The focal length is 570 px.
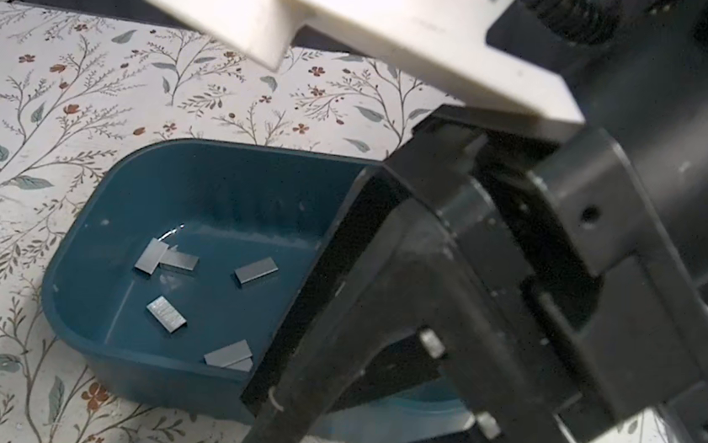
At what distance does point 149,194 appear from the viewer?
36.8 cm

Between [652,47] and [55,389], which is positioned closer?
[652,47]

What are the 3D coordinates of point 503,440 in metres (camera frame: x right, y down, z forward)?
(0.031, 0.044, 0.120)

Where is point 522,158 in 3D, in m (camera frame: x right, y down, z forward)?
(0.032, -0.011, 0.118)

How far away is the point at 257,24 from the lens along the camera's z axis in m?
0.113

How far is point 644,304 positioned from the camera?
0.321 feet

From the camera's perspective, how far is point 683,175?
0.121 meters

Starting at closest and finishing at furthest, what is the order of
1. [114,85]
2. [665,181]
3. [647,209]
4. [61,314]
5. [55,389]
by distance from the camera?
[647,209], [665,181], [61,314], [55,389], [114,85]

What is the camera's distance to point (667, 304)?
0.323 feet

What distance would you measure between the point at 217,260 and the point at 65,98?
0.256m

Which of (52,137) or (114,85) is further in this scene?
(114,85)

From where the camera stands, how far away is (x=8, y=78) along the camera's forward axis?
53.0 cm

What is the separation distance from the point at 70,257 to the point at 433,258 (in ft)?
0.834

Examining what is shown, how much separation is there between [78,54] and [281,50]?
0.535 meters

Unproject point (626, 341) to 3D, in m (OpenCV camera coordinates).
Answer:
(0.045, 0.019, 0.099)

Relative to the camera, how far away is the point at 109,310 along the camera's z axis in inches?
13.10

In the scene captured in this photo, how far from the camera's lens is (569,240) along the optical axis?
0.095m

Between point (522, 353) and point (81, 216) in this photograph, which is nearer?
point (522, 353)

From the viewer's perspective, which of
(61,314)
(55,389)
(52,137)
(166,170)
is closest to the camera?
(61,314)

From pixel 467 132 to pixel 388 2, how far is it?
0.032 meters

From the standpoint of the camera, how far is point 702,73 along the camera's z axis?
124 millimetres

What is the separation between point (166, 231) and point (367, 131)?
0.201m
